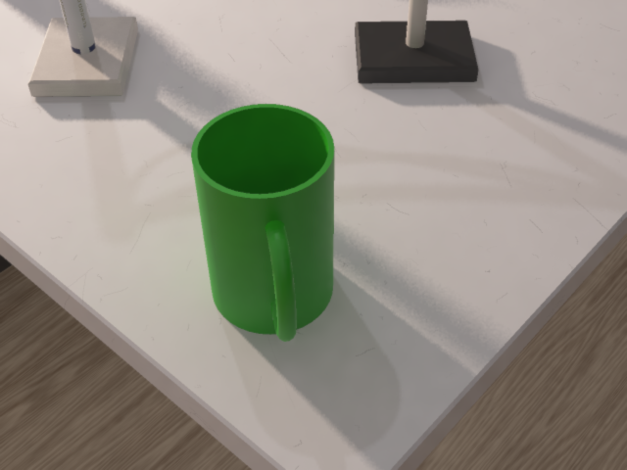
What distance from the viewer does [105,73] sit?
0.640 meters

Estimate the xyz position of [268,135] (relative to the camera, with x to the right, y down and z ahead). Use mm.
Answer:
(-25, -55, 476)

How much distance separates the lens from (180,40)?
694 millimetres

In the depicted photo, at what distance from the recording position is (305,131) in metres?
0.464

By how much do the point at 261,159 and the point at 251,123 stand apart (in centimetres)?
2.7

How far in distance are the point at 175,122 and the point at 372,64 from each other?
15.2 centimetres

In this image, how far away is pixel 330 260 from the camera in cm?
48.5

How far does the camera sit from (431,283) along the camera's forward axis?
518 millimetres

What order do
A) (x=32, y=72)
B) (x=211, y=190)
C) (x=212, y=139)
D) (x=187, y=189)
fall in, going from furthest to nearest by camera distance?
1. (x=32, y=72)
2. (x=187, y=189)
3. (x=212, y=139)
4. (x=211, y=190)

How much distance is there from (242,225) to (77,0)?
0.951 ft

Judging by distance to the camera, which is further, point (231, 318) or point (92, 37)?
point (92, 37)

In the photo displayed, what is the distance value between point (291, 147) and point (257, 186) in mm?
38

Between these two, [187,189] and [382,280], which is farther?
[187,189]

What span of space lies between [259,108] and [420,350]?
0.161m

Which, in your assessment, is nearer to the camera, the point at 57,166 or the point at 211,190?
the point at 211,190

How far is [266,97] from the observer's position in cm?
64.3

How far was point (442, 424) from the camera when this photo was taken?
46.1cm

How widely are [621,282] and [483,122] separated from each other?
3.378 ft

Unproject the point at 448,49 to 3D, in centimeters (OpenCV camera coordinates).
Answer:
(10.2, -14.1, 65.6)

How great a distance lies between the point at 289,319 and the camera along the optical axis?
425mm

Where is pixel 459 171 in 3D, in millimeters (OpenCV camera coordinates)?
(99, -43, 585)

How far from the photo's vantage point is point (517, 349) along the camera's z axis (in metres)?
0.508

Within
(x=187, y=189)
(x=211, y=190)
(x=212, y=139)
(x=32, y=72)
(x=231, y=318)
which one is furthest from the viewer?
(x=32, y=72)
